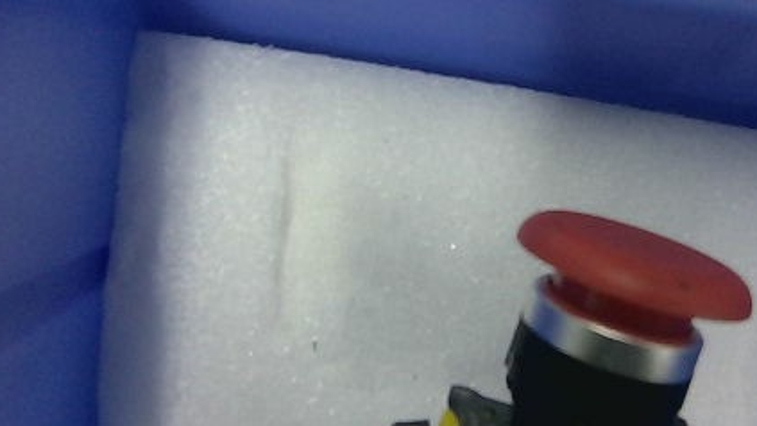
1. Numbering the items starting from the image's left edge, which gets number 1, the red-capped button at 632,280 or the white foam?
the white foam
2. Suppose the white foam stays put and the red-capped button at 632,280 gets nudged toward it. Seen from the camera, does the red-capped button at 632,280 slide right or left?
left
